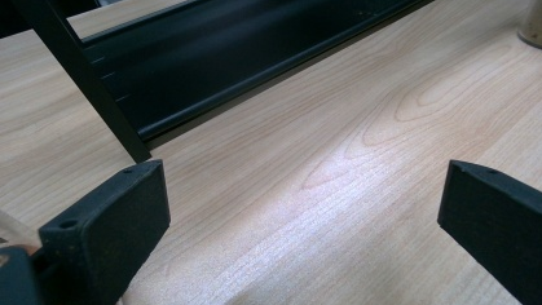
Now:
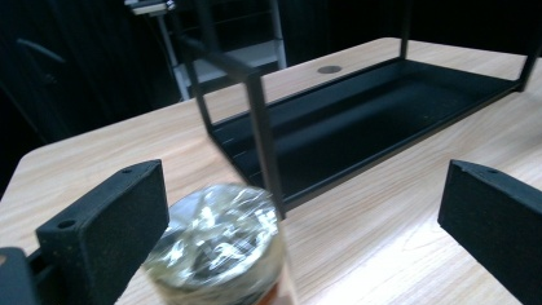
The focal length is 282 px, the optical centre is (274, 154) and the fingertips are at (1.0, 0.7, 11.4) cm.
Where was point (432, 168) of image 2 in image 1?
[361, 76]
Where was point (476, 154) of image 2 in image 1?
[418, 55]
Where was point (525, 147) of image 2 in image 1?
[478, 42]
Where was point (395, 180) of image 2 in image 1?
[310, 94]
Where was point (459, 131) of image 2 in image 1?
[402, 28]
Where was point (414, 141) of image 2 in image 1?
[344, 44]
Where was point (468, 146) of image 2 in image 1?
[409, 46]
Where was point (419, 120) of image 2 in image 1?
[352, 17]
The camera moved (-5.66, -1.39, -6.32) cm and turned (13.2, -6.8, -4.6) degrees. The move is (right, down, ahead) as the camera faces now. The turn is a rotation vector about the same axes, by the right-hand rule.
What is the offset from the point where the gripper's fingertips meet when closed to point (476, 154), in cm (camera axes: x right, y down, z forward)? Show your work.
In image 1: (418, 55)
Lens distortion: small
With the camera's turn undone = (418, 55) rotated by (-13.2, 6.8, 4.6) degrees = (460, 132)
Parallax in y = 132 - 154 = -22 px
Pixels from centre = 132 - 154 = -22 px
Depth = (focal length * move down - pixels from centre * move ahead) / parallax = (282 * (-1.39) - (-22) * (-6.32)) / (-22) = (-391.98 - 139.04) / (-22) = -531.02 / (-22) = 24.1 cm
Right of the camera ~ 17.5 cm
Down from the camera ~ 0.0 cm
Offset = (right, down, depth) - fingertips = (17.5, 0.0, 24.1) - (1.0, 0.7, 11.4) = (16.5, -0.7, 12.7) cm
Between the fingers? no
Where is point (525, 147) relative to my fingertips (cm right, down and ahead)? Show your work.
In image 1: (478, 42)
Lens distortion: small
With the camera's turn undone = (478, 42) rotated by (-13.2, 6.8, 4.6) degrees = (526, 123)
Parallax in y = 123 - 147 = -24 px
Pixels from centre = 123 - 154 = -31 px
Depth = (focal length * move down - pixels from centre * move ahead) / parallax = (282 * (-1.39) - (-31) * (-6.32)) / (-24) = (-391.98 - 195.92) / (-24) = -587.9 / (-24) = 24.5 cm
Right of the camera ~ 22.1 cm
Down from the camera ~ -0.6 cm
Offset = (right, down, depth) - fingertips = (22.1, -0.6, 24.5) - (1.0, 0.7, 11.4) = (21.1, -1.3, 13.1) cm
Between the fingers? no
